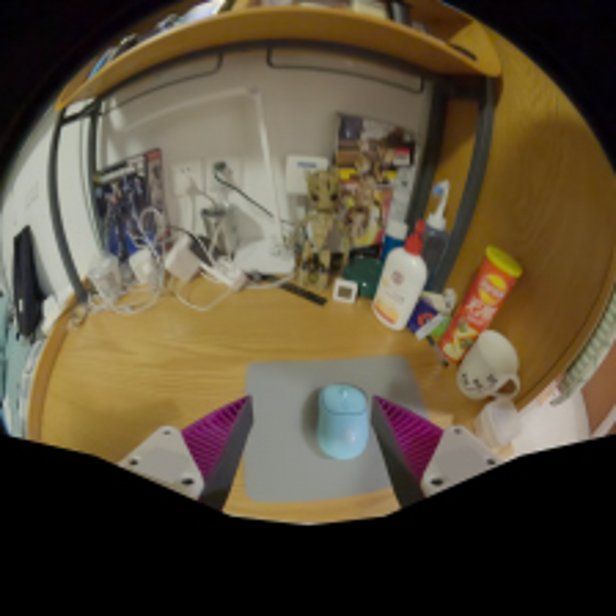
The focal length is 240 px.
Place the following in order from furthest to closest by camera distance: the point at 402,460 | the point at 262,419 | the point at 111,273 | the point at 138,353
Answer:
1. the point at 111,273
2. the point at 138,353
3. the point at 262,419
4. the point at 402,460

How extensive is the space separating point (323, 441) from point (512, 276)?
338 mm

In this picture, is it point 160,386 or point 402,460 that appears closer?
point 402,460

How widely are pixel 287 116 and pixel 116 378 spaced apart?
0.621m

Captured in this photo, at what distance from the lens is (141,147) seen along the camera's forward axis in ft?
1.228

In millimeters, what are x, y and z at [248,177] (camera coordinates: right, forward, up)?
(-140, 494, 304)

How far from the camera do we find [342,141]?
0.399 meters

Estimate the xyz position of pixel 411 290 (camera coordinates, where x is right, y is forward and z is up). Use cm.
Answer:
(16.6, 36.5, 2.8)

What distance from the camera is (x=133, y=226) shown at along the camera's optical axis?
44.6 centimetres

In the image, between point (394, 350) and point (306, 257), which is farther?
point (306, 257)

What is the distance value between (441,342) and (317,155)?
0.481 metres

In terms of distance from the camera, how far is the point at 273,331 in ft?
1.354

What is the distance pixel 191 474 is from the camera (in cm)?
6.6

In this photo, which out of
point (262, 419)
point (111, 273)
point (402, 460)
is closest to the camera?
point (402, 460)

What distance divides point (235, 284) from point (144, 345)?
21.6cm

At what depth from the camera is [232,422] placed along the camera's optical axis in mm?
117

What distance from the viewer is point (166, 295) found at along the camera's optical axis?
45.8 centimetres

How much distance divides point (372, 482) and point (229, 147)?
0.670 metres

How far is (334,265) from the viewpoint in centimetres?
55.5

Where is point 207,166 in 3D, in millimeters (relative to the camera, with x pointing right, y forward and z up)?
(-236, 455, 329)

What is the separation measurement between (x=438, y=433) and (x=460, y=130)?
1.914 feet

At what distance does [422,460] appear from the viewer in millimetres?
77

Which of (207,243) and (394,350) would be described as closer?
(394,350)
